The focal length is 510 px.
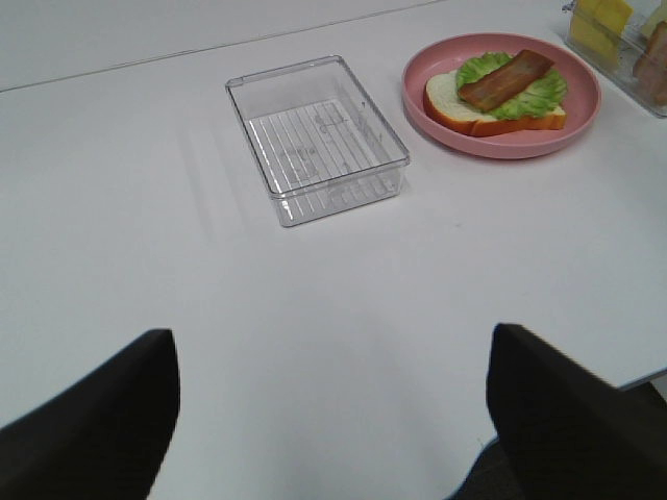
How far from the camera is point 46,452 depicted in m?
0.070

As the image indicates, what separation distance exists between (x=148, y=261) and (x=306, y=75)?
0.885ft

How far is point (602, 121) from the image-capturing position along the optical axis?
0.564m

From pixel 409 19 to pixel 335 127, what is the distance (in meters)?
0.257

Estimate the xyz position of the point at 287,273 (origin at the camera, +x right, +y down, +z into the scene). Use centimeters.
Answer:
(-3.8, 4.0, 44.2)

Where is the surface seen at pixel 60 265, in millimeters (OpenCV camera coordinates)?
(-238, 33, 455)

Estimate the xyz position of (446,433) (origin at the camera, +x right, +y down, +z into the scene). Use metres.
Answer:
(0.078, 0.140, 0.350)

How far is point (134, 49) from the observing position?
0.691m

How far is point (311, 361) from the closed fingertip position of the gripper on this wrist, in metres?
0.276

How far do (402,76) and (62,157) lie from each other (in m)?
0.379

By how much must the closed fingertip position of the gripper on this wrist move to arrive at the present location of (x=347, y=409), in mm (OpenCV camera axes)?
(11, 97, 242)

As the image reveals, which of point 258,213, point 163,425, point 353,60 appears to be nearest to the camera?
point 163,425

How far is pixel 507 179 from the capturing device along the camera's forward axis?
0.510m

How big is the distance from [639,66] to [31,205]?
650 mm

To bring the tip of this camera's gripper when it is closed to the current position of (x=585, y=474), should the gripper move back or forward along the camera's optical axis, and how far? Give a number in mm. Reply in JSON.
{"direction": "back", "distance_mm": 40}

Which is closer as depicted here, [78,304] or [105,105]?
[78,304]

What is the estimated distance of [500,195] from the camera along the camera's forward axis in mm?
495

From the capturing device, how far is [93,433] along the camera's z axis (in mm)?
80

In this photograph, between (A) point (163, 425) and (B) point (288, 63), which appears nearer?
(A) point (163, 425)

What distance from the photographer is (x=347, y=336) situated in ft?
1.313

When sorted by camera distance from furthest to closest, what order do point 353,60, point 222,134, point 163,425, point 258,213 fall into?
point 353,60, point 222,134, point 258,213, point 163,425

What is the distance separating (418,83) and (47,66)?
0.473 meters

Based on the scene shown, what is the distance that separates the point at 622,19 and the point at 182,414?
592 mm

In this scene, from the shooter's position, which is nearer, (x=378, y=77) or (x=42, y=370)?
(x=42, y=370)

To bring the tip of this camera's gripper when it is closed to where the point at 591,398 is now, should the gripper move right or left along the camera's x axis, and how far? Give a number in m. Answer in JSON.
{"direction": "right", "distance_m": 0.043}

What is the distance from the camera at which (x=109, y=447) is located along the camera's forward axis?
8.6 cm

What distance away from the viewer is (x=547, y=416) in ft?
0.307
